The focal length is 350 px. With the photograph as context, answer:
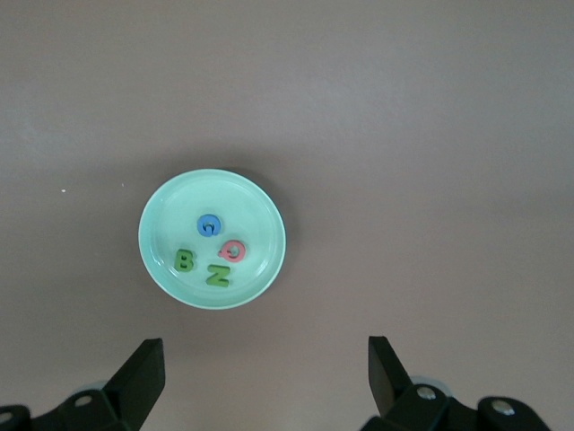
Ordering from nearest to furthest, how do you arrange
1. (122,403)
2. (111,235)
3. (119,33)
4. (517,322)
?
1. (122,403)
2. (119,33)
3. (111,235)
4. (517,322)

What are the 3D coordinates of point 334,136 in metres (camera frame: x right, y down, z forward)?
(0.061, -0.108, 0.468)

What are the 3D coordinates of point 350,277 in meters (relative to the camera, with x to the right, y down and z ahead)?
(0.091, 0.089, 0.515)

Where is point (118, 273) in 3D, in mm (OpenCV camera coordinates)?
(-249, 82, 504)

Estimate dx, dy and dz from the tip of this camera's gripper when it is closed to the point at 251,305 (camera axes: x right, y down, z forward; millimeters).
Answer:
(-46, 74, 358)

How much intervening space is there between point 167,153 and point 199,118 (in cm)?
6.5

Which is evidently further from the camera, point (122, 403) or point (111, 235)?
point (111, 235)

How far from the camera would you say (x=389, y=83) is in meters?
0.45

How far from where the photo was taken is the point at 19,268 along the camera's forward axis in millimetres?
498

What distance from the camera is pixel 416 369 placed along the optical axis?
0.56 meters

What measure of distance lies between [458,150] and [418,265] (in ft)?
0.57

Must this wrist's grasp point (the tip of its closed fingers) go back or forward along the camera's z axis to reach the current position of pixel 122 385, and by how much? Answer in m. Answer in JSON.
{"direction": "back", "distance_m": 0.051}

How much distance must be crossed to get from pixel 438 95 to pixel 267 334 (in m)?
0.42

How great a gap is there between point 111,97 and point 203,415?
0.50 m

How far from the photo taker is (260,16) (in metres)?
0.43

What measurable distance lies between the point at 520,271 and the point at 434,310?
0.463 feet

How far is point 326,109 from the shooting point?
1.508ft

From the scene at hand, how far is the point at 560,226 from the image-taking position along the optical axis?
1.661 ft

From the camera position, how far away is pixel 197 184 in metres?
0.47

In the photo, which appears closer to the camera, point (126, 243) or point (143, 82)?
point (143, 82)

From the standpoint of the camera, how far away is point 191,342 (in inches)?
21.00

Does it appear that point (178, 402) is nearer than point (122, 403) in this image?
No

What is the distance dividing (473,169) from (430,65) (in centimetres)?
15.3

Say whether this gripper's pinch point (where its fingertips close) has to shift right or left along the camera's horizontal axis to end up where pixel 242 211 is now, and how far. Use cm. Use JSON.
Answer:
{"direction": "left", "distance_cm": 5.4}

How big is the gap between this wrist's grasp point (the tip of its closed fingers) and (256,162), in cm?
33.8

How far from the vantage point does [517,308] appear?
0.54 m

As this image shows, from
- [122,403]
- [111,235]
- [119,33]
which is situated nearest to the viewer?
[122,403]
